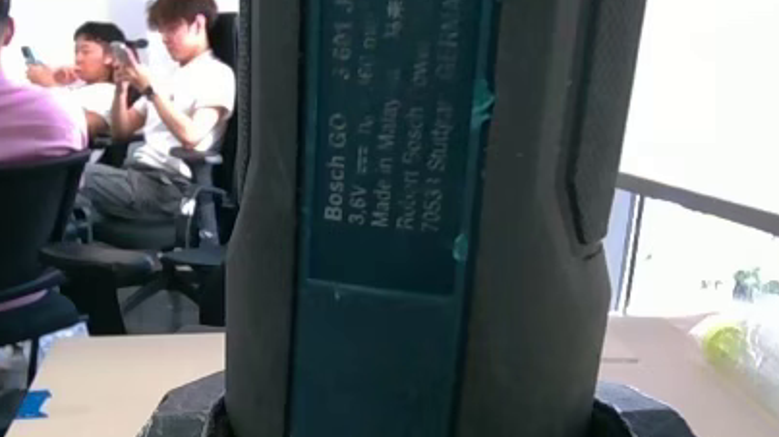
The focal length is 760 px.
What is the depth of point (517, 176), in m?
0.061
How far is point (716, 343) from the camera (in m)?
0.570
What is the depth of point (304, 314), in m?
0.067
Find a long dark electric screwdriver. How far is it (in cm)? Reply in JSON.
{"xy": [435, 103], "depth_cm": 6.0}
